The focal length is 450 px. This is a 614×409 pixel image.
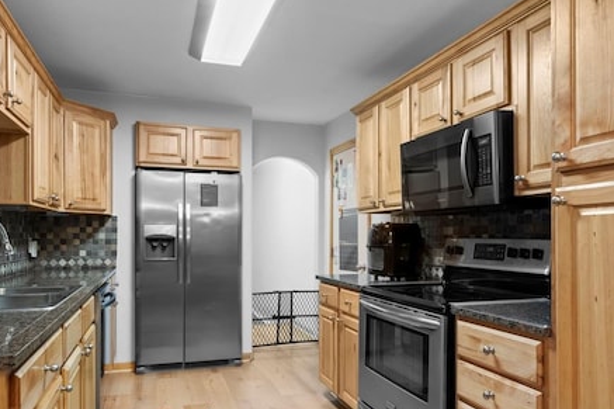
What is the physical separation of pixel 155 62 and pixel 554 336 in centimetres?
296

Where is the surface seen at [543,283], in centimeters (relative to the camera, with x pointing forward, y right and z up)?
(212, 107, -36)

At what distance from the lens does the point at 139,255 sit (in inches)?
149

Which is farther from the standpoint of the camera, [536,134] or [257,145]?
[257,145]

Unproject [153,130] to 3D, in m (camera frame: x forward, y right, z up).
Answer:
(3.94, -1.34, 0.65)

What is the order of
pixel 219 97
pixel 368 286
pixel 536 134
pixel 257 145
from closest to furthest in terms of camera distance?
pixel 536 134 → pixel 368 286 → pixel 219 97 → pixel 257 145

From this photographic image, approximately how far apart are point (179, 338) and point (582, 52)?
3.51 metres

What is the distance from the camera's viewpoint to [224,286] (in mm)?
4010

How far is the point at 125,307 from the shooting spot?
3.89 meters

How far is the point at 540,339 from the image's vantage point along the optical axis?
61.2 inches

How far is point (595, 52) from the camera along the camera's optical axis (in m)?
1.39

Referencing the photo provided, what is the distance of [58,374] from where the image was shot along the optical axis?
1.53 meters

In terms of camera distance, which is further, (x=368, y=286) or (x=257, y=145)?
(x=257, y=145)

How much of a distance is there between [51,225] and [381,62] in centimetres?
300

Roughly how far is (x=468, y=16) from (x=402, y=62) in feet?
2.31

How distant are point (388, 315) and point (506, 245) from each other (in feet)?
2.29

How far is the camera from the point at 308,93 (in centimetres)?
402

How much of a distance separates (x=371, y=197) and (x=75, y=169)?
223 centimetres

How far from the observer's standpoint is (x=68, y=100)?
352 cm

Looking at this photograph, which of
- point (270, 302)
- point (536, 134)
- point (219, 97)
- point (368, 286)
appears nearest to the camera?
point (536, 134)

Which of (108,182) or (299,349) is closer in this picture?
(108,182)

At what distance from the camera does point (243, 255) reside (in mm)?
4305

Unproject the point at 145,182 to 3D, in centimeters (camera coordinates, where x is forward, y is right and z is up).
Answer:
(386, -140, 19)
